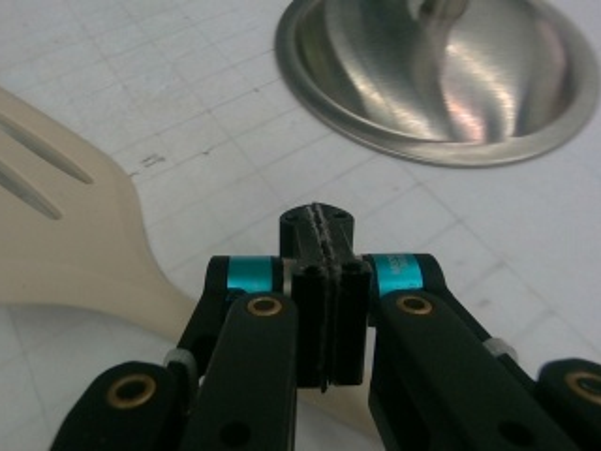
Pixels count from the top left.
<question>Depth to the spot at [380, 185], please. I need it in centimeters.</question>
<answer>Roughly 15.4 cm.</answer>
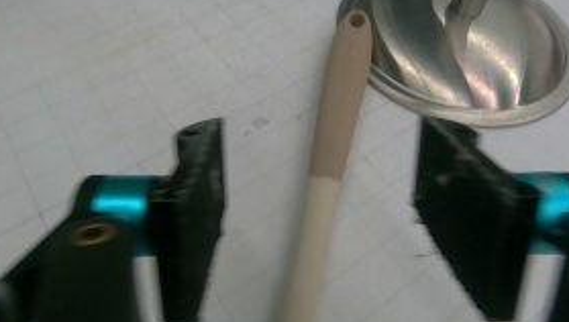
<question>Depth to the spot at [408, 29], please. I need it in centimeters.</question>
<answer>Roughly 26.8 cm.</answer>
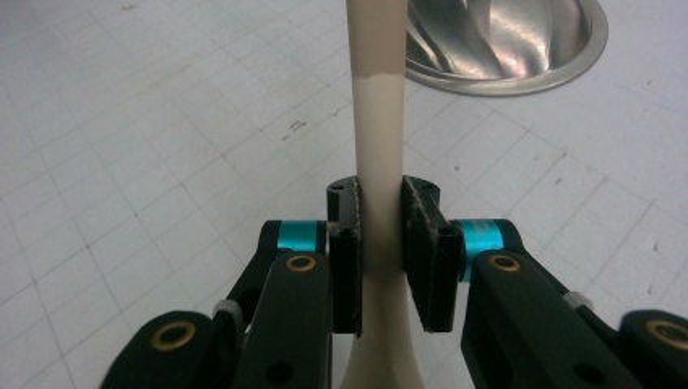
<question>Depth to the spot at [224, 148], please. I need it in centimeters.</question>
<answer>Roughly 18.0 cm.</answer>
